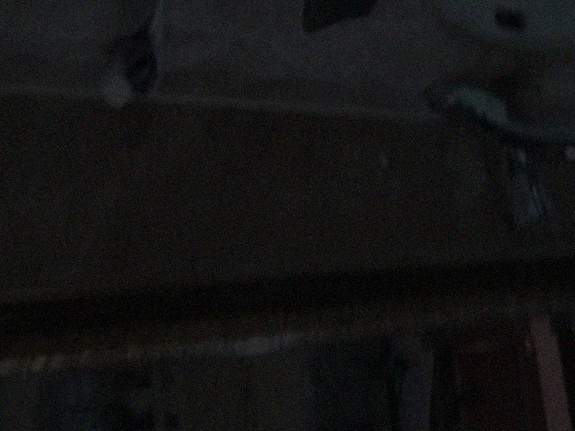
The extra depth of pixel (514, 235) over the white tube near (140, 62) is 25.8 centimeters.
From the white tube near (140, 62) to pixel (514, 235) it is 38.8 centimeters.
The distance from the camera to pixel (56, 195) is 35.8 centimeters.
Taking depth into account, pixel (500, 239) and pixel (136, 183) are 34.8 centimeters apart.
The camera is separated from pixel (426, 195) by 55.1 centimeters.
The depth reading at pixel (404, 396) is 118.1 centimeters.
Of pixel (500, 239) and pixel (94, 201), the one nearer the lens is pixel (94, 201).
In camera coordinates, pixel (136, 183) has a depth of 39.2 centimeters.
